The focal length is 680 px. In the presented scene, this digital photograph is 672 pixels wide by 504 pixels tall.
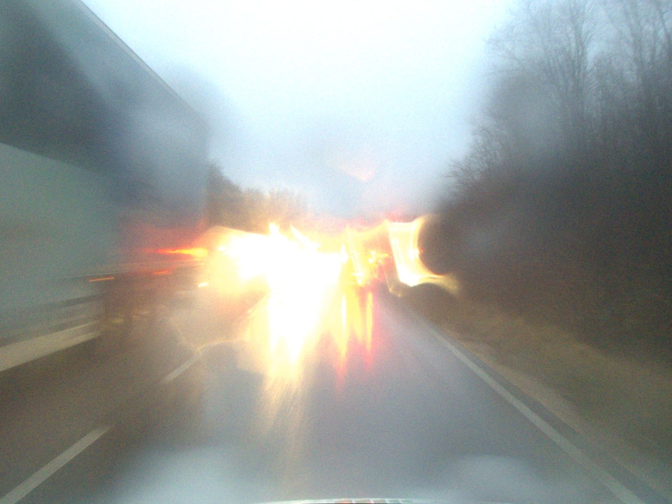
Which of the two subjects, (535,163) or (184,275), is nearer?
(184,275)

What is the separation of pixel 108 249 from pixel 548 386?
18.2 feet

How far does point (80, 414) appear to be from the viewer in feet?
20.7

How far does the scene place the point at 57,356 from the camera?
6995 millimetres

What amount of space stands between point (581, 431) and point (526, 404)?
0.83m

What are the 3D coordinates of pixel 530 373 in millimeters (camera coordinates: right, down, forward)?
(2566, 1531, 8905)

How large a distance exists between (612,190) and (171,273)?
14985 mm

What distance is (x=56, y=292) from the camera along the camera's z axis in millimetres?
6896

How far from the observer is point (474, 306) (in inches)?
667

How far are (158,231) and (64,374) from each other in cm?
389

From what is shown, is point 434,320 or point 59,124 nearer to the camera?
point 59,124

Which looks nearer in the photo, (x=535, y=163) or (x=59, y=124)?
(x=59, y=124)

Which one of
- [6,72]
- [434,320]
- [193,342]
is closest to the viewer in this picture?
[6,72]

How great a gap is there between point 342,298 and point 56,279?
2208cm

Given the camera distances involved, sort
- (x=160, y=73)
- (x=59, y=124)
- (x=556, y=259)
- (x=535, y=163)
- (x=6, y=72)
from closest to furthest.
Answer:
(x=6, y=72) < (x=59, y=124) < (x=160, y=73) < (x=556, y=259) < (x=535, y=163)

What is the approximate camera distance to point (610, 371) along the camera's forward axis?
27.9ft

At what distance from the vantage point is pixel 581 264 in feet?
68.0

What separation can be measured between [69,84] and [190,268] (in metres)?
6.11

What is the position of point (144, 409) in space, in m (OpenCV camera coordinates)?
(-1.80, 1.41, 6.42)

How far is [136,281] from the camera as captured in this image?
9.41 meters

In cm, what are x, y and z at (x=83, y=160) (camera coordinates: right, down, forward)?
(-277, -95, 751)

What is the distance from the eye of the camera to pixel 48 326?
6.63 meters

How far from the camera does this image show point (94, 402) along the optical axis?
6915 mm
